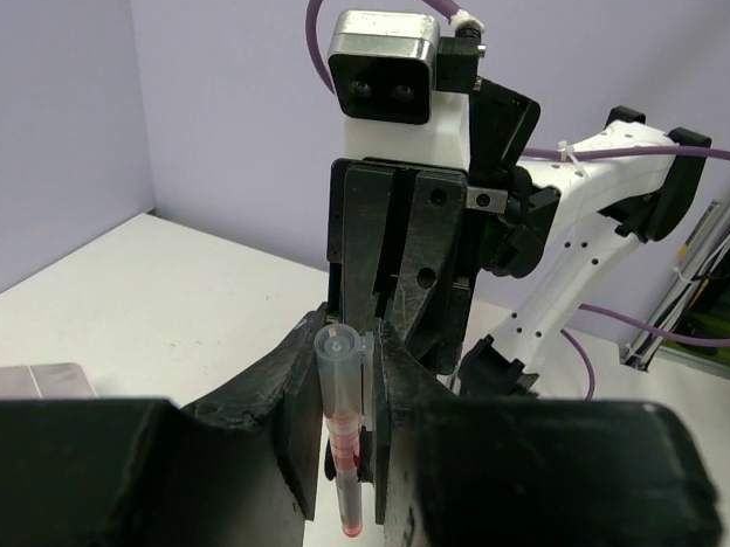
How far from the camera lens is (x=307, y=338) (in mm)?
121

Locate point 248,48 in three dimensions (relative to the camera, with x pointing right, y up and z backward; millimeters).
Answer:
(-193, 373, -760)

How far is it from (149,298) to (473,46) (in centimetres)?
71.7

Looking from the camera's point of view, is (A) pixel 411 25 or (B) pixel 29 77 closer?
(A) pixel 411 25

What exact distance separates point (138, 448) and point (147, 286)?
83.1cm

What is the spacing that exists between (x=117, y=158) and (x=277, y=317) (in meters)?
0.444

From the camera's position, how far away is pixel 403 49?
175 millimetres

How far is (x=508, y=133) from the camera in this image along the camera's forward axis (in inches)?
10.42

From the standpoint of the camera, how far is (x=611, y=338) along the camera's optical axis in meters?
0.831

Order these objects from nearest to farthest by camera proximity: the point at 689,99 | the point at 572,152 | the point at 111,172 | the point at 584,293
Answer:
1. the point at 572,152
2. the point at 584,293
3. the point at 689,99
4. the point at 111,172

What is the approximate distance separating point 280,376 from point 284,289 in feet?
2.461

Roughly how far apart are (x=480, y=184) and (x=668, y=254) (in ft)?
1.973

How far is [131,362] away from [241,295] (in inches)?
8.40

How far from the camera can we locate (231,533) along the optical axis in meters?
0.038

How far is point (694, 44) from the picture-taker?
56.7 centimetres

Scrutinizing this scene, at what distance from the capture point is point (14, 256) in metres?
0.725

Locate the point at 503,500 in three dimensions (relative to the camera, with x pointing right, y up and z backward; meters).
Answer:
(0.009, -0.015, -0.030)

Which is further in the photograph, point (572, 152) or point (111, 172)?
point (111, 172)

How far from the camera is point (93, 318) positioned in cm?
70.4

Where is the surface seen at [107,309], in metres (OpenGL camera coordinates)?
(-0.409, -0.057, -0.724)

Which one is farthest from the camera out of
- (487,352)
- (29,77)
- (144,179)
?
(144,179)

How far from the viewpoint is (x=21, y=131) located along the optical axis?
67.4cm

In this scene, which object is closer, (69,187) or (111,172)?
(69,187)
